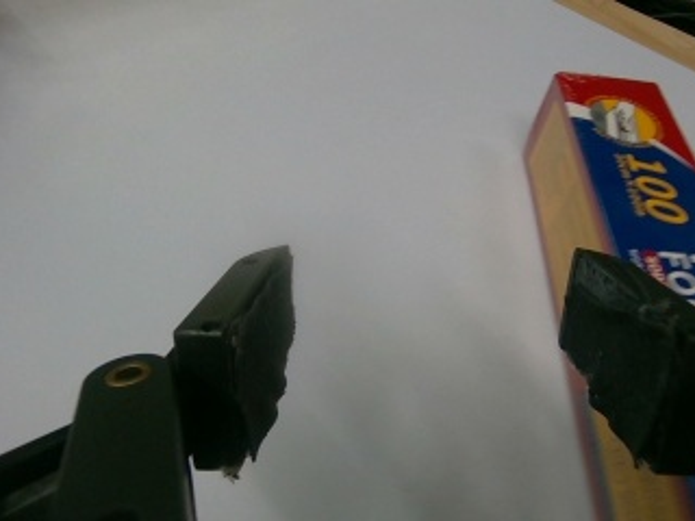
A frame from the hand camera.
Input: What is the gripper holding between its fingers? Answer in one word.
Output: Nothing
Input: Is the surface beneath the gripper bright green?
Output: No, it's whitish grey.
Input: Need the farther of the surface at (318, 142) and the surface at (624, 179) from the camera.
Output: The surface at (318, 142) sits farther back.
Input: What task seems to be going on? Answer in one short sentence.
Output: The robot seems to be reaching toward a colorful box, perhaps to pick it up.
